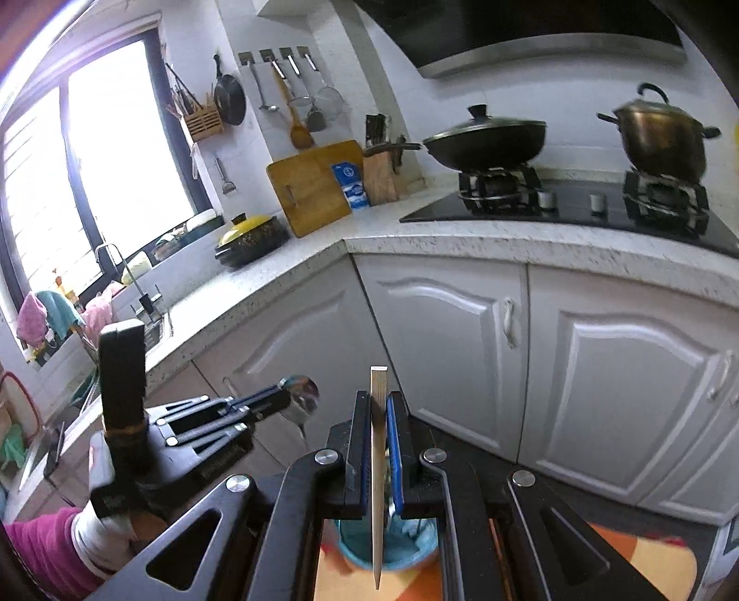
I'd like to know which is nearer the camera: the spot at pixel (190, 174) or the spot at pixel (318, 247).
the spot at pixel (318, 247)

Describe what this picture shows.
A wide-angle view of a kitchen with pale cabinets, a speckled countertop and a gas stove, with a black gripper holding a thin wooden stick in front and a second gripper holding a shiny metal utensil on the left.

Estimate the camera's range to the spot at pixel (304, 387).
9.5 inches

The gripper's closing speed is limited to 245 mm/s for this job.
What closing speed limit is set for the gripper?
The gripper's closing speed limit is 245 mm/s.

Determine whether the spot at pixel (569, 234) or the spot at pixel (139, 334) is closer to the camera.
the spot at pixel (139, 334)

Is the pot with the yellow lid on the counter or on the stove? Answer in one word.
Counter

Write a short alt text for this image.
Two black grippers hold utensils in a bright home kitchen.

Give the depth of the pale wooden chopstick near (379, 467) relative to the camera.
4.7 inches

